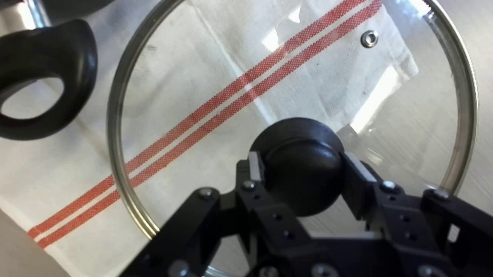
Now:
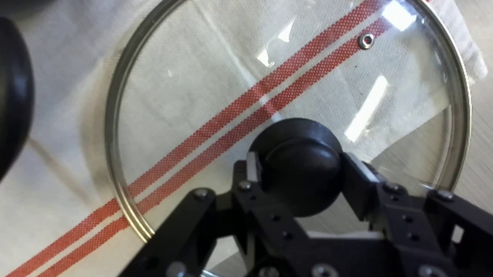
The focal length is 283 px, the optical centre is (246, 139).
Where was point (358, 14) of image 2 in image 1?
[318, 24]
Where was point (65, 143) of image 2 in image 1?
[97, 116]
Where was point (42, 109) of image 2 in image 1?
hidden
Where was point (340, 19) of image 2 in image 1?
[305, 28]
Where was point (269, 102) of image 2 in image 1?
[252, 89]
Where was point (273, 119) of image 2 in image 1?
[255, 102]
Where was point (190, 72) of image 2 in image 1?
[194, 64]
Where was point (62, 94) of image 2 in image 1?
[98, 78]
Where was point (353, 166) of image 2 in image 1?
on the gripper
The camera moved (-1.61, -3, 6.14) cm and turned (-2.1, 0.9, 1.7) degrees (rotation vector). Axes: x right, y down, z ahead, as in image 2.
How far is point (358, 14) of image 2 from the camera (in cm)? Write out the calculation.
Match in image 1: (318, 24)
Lens distortion: small
Corrected for the turn = (318, 24) rotated by (2.1, -0.9, -1.7) degrees = (311, 10)
Parallax in x = 311 - 358 = -47 px
Pixels from centre = 311 - 246 = 65 px
Depth = (focal length * move right - pixels from centre * move ahead) / parallax = (283 * (-1.61) - 65 * 6.14) / (-47) = (-455.63 - 399.1) / (-47) = -854.73 / (-47) = 18.2 cm
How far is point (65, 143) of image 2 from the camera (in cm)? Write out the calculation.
Match in image 1: (97, 116)
Lens distortion: small
Corrected for the turn = (97, 116) rotated by (2.1, -0.9, -1.7) degrees = (90, 110)
Parallax in y = 110 - 143 = -33 px
Pixels from centre = 110 - 139 = -29 px
Depth = (focal length * move down - pixels from centre * move ahead) / parallax = (283 * (-3) - (-29) * 6.14) / (-33) = (-849 - (-178.06)) / (-33) = -670.94 / (-33) = 20.3 cm
